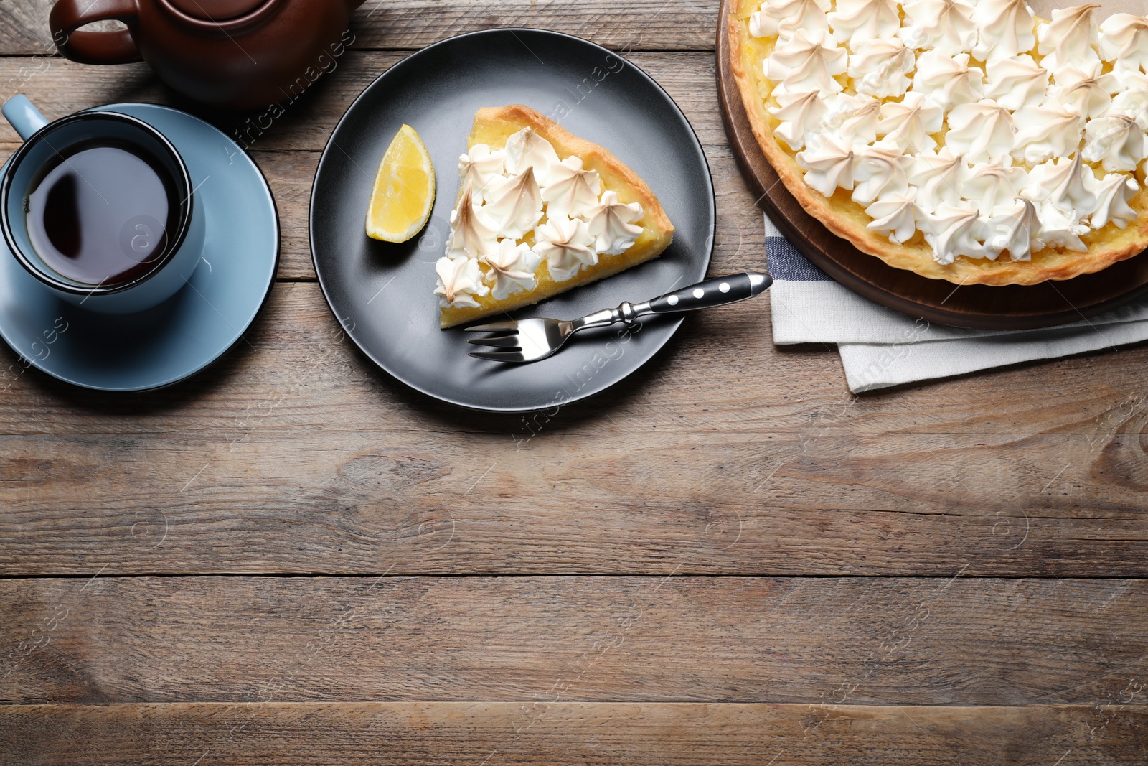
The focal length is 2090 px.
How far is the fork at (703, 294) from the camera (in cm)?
105.0
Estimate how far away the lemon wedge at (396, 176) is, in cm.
106.3
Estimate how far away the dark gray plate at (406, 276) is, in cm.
107.1
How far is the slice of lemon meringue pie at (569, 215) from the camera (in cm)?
105.6
